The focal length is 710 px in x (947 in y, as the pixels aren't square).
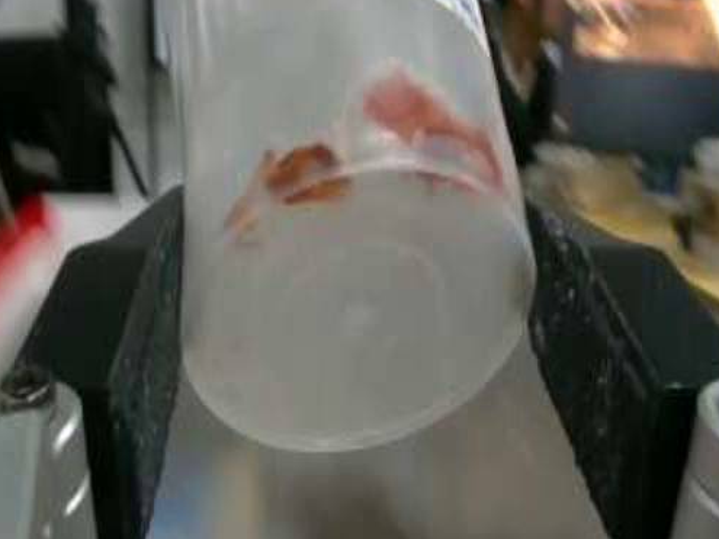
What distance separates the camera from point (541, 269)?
0.118 m

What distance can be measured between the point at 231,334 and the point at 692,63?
1.212 metres

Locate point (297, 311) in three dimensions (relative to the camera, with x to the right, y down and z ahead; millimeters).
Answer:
(-10, 5, 108)

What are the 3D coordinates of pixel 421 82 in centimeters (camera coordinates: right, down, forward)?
(0.9, -2.1, 10.4)

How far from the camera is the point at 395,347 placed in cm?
11.7

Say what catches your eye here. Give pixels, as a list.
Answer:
- clear plastic cup (324, 47)

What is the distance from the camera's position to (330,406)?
4.80 inches

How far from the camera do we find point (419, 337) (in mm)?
117

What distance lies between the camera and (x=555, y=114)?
4.049 ft

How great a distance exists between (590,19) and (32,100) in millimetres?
1734

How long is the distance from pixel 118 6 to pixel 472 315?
2444 millimetres

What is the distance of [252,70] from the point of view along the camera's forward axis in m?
0.107

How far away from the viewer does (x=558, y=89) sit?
4.026 ft

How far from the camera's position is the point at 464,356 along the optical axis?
4.77 inches
